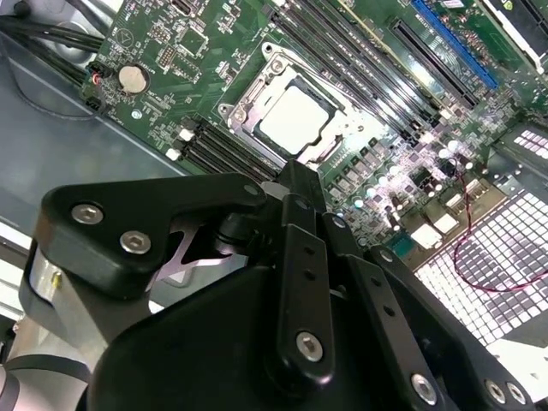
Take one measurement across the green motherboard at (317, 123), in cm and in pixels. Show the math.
Actual size: about 32.1 cm
Edges: (119, 123), (515, 123)
Size in the image = 515 - 119 = 396 px
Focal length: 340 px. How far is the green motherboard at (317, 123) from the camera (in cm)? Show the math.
Depth = focal length * actual size / size in the image = 340 * 32.1 / 396 = 27.6 cm
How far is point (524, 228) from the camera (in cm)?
23.9
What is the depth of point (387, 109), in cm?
26.4
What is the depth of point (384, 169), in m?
0.29
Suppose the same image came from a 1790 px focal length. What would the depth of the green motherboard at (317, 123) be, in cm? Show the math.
Depth = focal length * actual size / size in the image = 1790 * 32.1 / 396 = 145.1 cm
